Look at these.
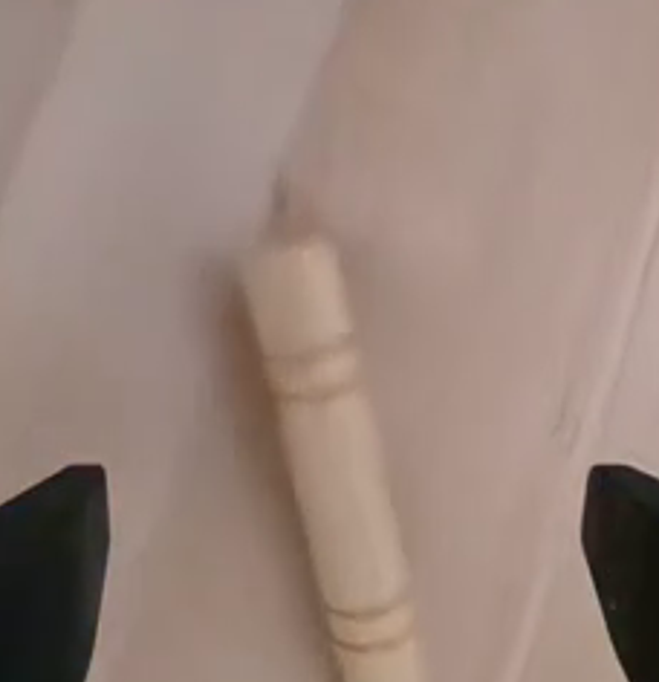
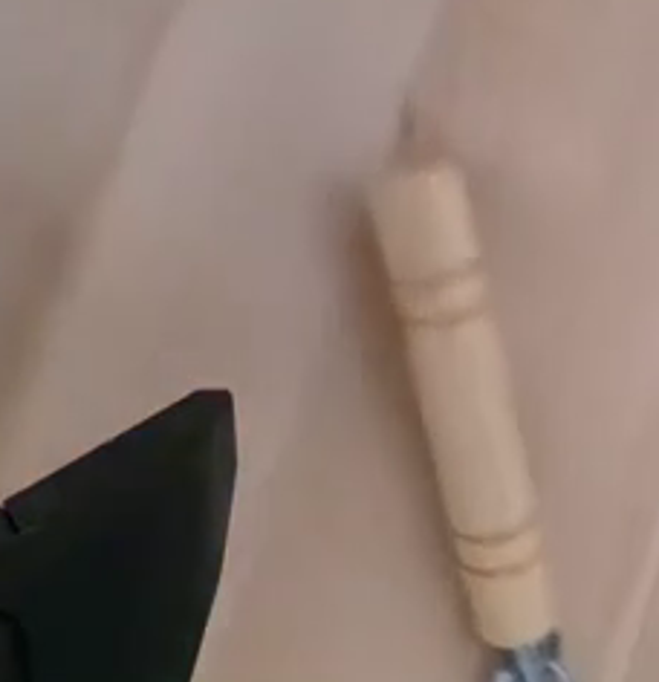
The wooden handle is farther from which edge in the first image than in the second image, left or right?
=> Right
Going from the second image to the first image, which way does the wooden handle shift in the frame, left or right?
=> Left
